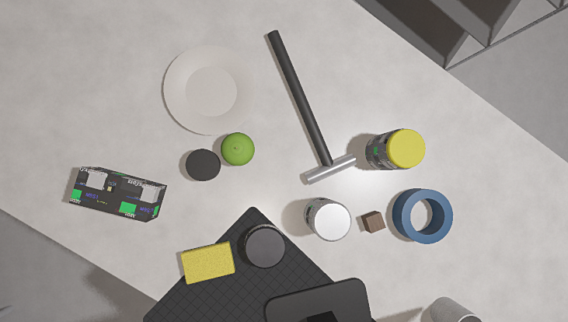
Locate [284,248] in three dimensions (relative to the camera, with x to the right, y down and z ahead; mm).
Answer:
(0, 175, 649)

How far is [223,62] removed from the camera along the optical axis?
2.223 ft

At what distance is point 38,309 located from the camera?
139.8cm

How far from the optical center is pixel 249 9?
0.695m

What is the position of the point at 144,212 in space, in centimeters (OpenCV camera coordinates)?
(-24.8, 9.2, 59.2)

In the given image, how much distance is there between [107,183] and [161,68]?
0.250m

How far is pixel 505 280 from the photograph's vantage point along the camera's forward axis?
2.386 feet

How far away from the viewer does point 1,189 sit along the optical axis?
0.641m

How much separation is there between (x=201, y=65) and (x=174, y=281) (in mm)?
440

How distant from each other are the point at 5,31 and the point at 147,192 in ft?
1.377

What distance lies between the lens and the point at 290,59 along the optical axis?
2.231ft

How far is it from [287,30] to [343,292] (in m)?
0.566

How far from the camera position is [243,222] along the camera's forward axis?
0.678 metres

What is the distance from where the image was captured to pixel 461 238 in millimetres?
721

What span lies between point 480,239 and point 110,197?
0.775 metres

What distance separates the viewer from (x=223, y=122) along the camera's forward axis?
0.672m

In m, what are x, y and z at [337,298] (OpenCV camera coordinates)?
(0.113, 0.290, 0.680)
